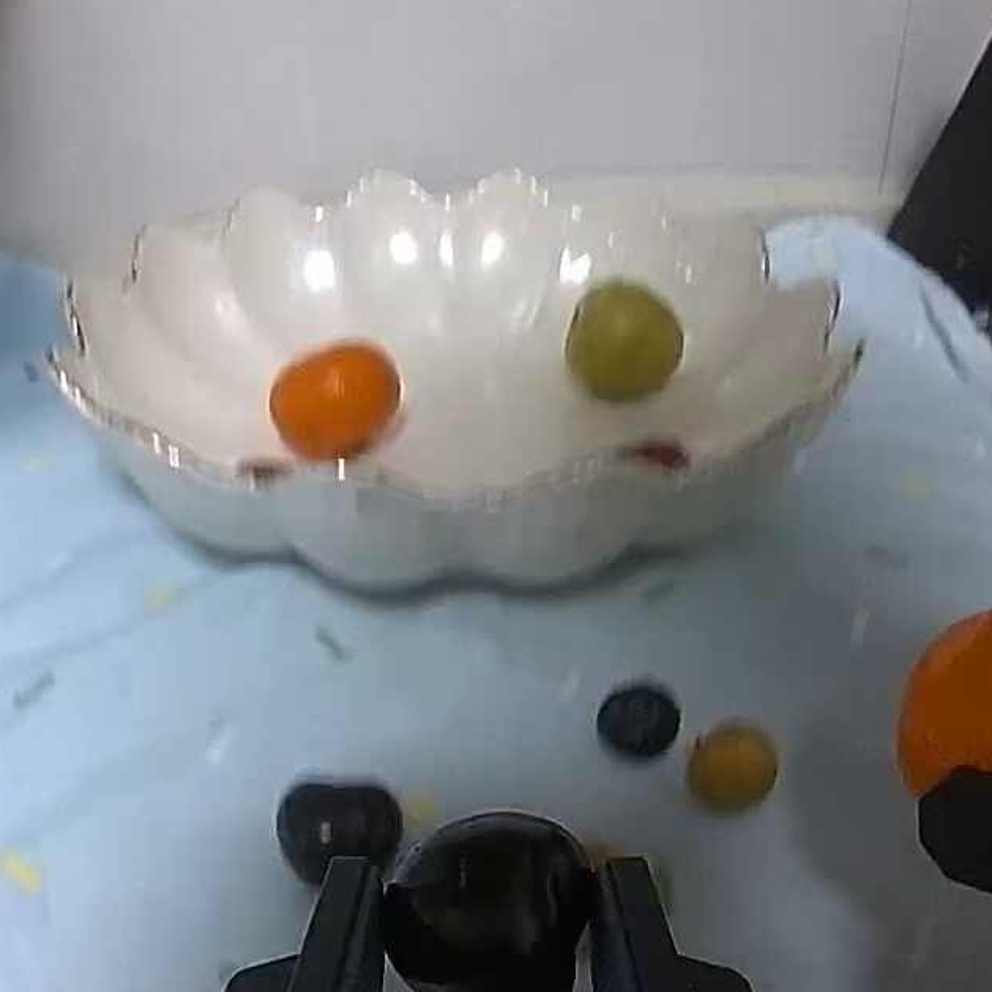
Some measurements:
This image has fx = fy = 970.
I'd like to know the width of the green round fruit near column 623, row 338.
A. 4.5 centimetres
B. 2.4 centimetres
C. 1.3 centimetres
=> A
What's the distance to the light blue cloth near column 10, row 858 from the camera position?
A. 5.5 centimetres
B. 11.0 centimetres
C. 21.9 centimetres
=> C
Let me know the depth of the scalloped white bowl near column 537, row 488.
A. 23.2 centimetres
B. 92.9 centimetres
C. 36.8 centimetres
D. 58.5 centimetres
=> A
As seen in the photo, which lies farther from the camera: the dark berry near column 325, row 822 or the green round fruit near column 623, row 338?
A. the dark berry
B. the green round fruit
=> B
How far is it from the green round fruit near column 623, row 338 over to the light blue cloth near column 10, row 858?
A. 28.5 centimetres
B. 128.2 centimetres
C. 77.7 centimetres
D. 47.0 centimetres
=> A
